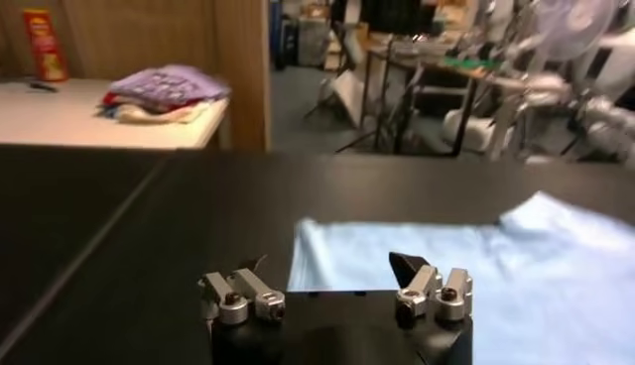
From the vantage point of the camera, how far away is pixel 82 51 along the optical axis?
1146 millimetres

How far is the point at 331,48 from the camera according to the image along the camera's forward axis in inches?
218.30

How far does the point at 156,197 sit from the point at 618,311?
59.4cm

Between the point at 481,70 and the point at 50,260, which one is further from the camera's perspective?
the point at 481,70

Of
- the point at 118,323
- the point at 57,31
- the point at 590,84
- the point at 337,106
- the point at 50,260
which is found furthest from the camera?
the point at 337,106

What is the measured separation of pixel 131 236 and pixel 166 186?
12.4 cm

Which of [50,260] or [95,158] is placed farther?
[95,158]

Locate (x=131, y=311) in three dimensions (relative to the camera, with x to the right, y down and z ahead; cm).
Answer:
(-17.7, 12.1, 30.7)

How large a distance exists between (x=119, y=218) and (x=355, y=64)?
370.5cm

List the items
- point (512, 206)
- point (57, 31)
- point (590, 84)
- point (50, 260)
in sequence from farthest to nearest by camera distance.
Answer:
point (590, 84), point (57, 31), point (512, 206), point (50, 260)

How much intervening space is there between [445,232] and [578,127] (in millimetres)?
1894

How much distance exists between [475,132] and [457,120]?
0.21m

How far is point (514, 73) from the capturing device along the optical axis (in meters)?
1.65

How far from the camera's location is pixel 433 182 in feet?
1.91

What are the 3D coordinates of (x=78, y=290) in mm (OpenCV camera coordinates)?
(-242, 107, 326)

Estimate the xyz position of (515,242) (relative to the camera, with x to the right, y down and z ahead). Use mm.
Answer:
(269, 79, 441)

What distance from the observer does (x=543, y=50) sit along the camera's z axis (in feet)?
4.83

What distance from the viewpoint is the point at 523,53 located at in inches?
90.94

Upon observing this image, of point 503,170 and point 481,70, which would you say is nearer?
point 503,170

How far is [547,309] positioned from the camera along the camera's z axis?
0.34 metres

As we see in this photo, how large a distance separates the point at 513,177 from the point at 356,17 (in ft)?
8.47

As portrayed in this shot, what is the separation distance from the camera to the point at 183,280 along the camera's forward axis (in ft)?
1.14

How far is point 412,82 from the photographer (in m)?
2.11
